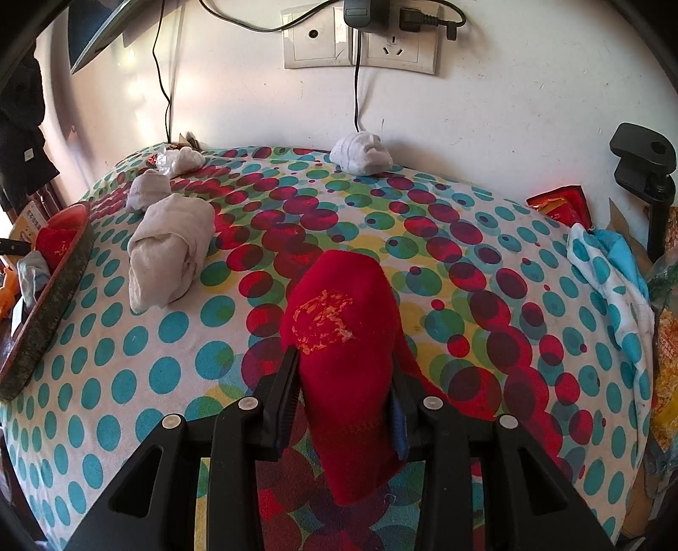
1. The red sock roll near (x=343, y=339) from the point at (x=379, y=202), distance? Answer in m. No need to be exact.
Estimated: 0.17 meters.
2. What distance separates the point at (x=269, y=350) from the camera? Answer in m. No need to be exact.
I'd estimate 0.14 meters.
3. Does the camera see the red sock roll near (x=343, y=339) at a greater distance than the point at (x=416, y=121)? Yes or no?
no
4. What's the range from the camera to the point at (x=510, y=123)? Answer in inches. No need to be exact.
About 7 inches from the camera.
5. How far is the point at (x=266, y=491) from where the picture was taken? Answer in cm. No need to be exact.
It's roughly 9 centimeters from the lens.
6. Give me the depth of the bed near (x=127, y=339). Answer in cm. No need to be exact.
The camera is 14 centimeters from the bed near (x=127, y=339).
